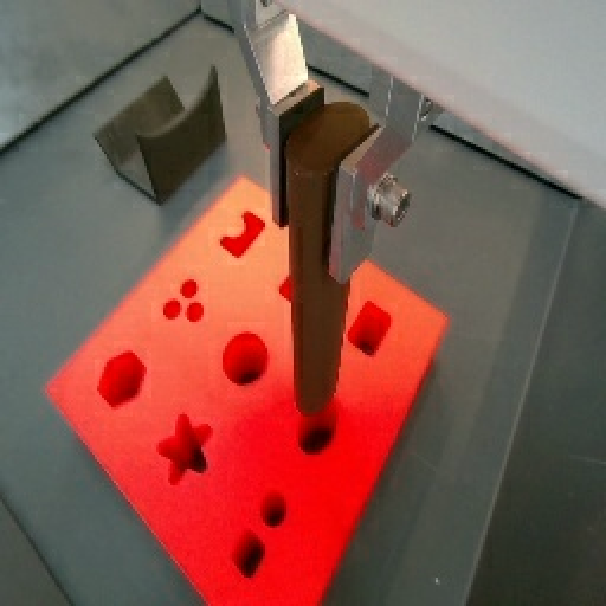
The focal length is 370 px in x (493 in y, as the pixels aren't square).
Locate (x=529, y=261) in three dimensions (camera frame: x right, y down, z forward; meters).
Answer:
(0.250, -0.035, 0.394)

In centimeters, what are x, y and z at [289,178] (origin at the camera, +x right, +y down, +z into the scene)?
(-0.2, -3.2, 12.6)

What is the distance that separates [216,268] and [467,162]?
0.338 metres

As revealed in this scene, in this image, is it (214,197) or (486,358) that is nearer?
(486,358)

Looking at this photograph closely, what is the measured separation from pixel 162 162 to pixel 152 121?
101mm

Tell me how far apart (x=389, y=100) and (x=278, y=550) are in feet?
0.687

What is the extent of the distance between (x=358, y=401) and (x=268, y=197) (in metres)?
0.182

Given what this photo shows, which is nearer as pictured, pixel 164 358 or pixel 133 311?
pixel 164 358

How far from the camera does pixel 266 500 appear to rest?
248mm

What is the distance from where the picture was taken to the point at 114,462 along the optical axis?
25.7 centimetres

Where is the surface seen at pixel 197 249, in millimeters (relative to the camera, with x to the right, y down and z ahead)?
(-91, -39, 343)

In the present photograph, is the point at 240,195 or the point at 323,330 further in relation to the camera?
the point at 240,195

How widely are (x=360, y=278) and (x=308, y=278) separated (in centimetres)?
18.1

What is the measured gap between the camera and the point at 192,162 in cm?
46.0

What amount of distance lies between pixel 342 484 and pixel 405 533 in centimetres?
7.2

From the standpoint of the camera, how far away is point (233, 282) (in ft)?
1.068

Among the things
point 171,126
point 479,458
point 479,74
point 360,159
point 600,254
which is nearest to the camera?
point 479,74

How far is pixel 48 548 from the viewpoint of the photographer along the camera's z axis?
27.8 centimetres

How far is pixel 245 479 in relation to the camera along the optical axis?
0.824 feet

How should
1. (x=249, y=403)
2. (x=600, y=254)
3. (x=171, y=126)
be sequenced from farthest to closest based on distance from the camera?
1. (x=171, y=126)
2. (x=600, y=254)
3. (x=249, y=403)

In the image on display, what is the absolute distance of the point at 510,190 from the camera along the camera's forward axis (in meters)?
0.444

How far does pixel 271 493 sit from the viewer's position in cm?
24.8

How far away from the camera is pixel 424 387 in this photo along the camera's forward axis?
1.092 feet
